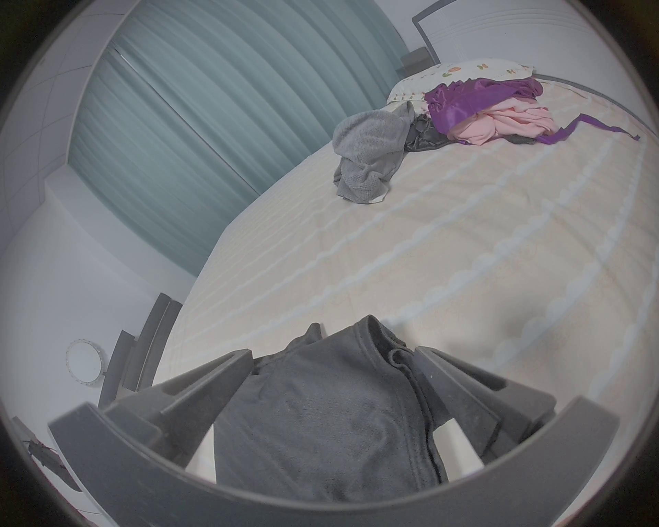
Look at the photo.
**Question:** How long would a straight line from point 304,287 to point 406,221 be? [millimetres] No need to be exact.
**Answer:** 179 mm

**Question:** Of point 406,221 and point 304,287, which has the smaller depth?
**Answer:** point 406,221

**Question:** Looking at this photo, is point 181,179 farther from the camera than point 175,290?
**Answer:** no

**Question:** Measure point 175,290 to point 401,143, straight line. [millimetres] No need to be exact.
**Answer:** 2668 mm

